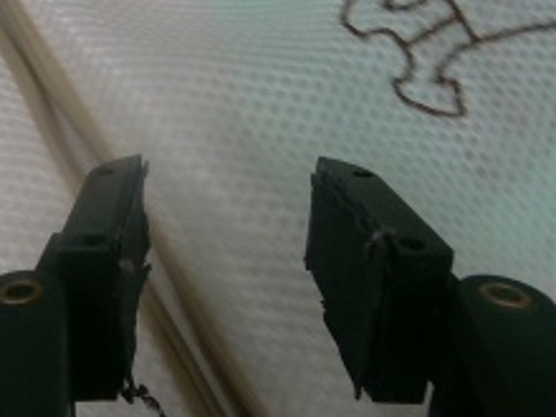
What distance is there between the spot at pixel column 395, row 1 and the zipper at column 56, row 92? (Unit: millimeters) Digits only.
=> 104
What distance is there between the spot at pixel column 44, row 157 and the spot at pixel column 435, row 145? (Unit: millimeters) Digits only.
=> 107
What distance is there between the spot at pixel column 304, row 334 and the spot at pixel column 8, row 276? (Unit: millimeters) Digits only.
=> 76
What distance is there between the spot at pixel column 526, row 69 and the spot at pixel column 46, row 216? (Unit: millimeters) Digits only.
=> 136
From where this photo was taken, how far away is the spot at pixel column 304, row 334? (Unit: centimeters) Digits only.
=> 13.0
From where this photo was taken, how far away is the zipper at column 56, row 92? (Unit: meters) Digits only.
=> 0.152
